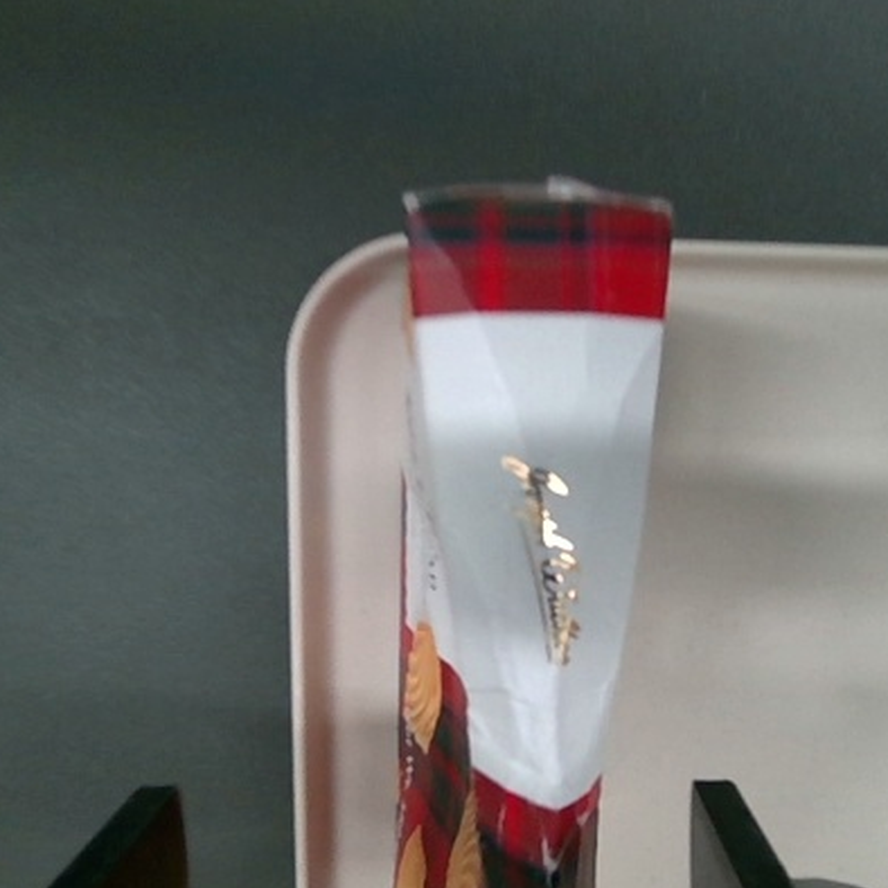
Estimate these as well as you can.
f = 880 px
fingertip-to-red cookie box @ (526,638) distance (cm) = 5.5
